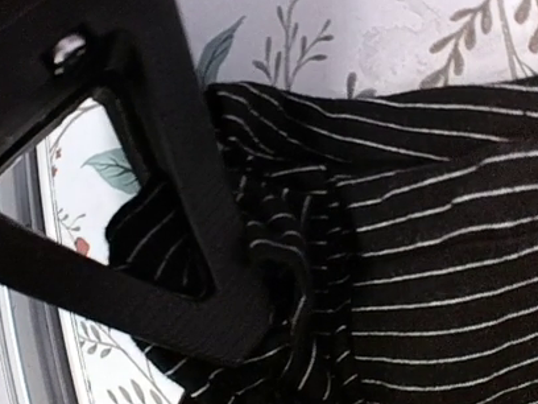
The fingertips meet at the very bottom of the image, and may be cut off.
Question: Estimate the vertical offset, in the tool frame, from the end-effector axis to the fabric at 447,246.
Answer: up by 3.7 cm

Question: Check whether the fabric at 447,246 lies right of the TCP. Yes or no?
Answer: yes

